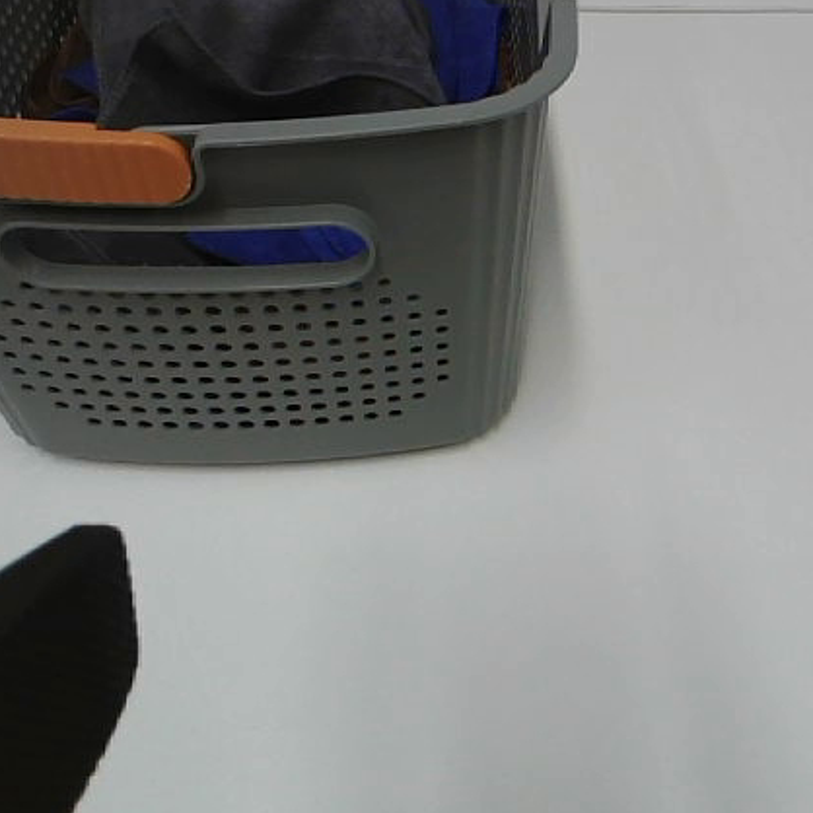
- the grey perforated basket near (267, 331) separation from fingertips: 0.252 meters
